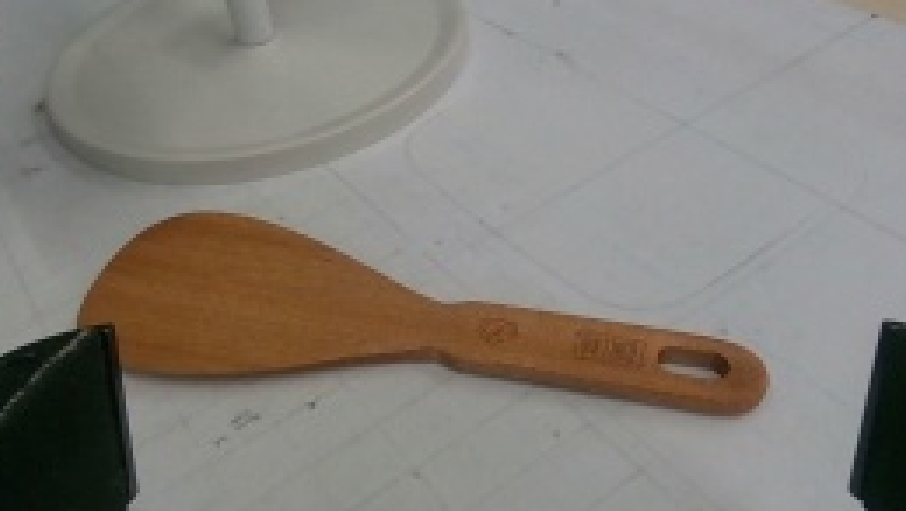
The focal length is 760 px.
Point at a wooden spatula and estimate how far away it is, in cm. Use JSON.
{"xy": [225, 295], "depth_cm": 26.1}
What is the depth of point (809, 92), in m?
0.316
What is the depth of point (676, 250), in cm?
26.1
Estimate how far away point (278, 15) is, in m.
0.391
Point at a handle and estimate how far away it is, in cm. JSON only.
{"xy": [694, 372], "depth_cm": 22.4}
